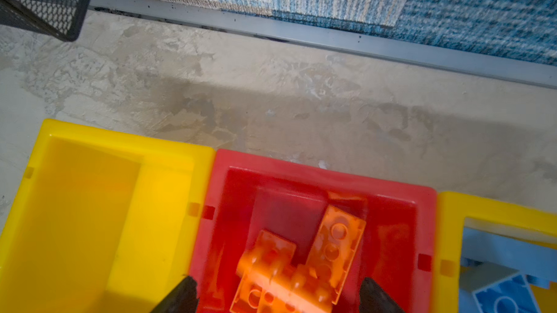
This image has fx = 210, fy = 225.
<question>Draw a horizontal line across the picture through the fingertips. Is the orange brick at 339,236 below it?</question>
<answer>no</answer>
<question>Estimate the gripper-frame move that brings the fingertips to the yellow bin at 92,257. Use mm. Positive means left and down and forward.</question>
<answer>[154, 47, 66]</answer>
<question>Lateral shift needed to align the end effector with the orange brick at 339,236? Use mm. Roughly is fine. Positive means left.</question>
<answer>-49</answer>
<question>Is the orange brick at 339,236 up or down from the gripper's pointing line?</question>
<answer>down</answer>
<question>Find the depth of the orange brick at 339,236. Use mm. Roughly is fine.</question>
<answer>160</answer>
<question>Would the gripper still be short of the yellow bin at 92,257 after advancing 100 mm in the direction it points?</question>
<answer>no</answer>
